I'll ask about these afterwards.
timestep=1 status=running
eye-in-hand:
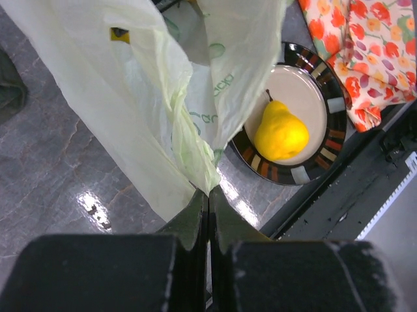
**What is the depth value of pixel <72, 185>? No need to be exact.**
~312 mm

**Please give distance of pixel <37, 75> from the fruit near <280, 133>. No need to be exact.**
~308 mm

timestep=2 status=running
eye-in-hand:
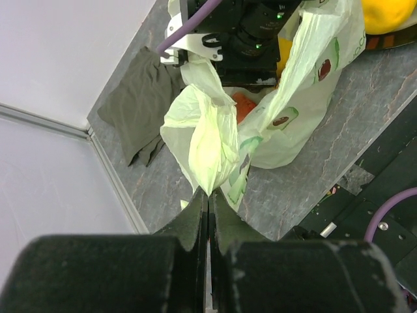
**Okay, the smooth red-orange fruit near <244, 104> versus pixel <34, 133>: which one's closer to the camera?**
the smooth red-orange fruit near <244, 104>

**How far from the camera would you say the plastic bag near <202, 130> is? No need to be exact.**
~136 mm

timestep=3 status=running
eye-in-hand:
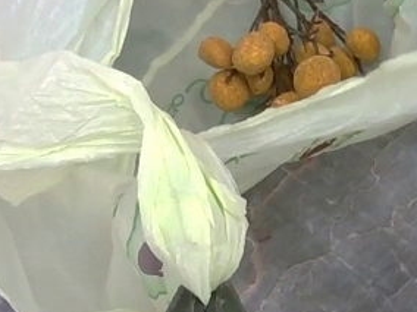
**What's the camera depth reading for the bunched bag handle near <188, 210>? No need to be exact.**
~131 mm

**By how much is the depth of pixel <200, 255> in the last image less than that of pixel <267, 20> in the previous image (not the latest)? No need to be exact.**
125 mm

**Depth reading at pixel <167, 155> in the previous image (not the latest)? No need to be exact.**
~562 mm

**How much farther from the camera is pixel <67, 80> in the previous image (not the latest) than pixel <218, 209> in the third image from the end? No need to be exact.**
636 mm

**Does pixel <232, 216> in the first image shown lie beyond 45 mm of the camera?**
yes

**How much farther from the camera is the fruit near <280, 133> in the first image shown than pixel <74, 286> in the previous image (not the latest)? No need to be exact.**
308 mm

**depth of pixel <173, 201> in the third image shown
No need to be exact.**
~132 mm

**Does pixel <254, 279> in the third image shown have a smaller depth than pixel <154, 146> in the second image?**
yes

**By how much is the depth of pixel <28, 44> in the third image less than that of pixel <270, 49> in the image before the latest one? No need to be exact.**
121 mm

